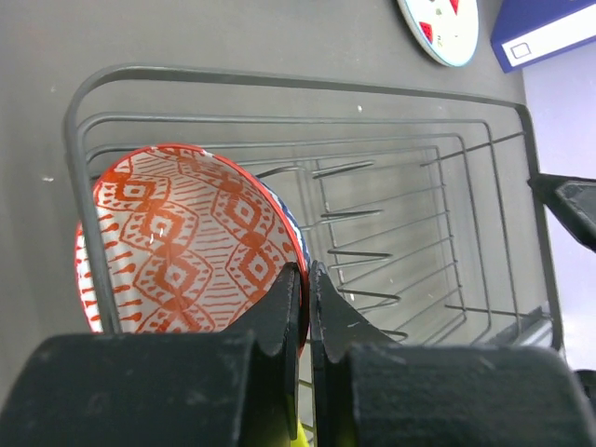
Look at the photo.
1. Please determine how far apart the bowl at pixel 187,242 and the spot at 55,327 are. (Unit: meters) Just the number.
0.085
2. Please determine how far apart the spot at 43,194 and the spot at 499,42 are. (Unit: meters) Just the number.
0.685
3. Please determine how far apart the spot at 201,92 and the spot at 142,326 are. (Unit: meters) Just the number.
0.161
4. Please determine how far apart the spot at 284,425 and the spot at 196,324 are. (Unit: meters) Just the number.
0.125
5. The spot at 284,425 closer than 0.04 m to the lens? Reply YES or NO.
NO
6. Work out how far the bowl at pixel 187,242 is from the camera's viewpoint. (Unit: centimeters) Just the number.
18.2
